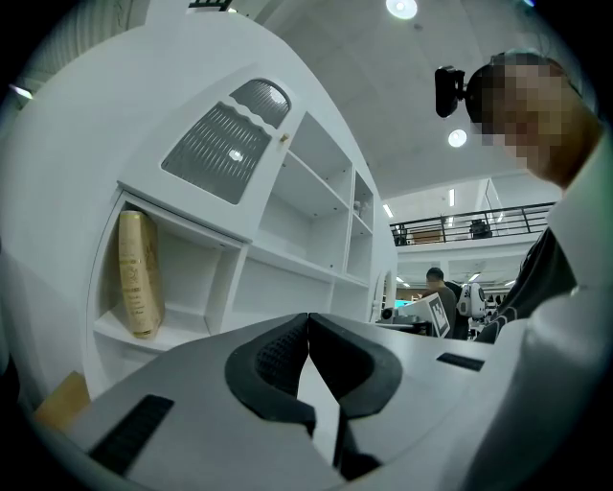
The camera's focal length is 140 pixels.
**Question:** What depth would a depth sensor at the camera report for the spot at pixel (411,159)? I need it in centimetres. Say it as you would aloud.
**Answer:** Three hundred sixty-five centimetres.

**Question:** Between the spot at pixel (211,213) and the spot at pixel (384,258), which is nearer the lens?
**Answer:** The spot at pixel (211,213).

**Question:** which of the spot at pixel (241,213) and the spot at pixel (423,269) does the camera see from farther away
**Answer:** The spot at pixel (423,269).

**Question:** Distance of the spot at pixel (353,122) from the lens? I need it in centimetres. Say it as you would aloud.
**Answer:** Three hundred forty-four centimetres.

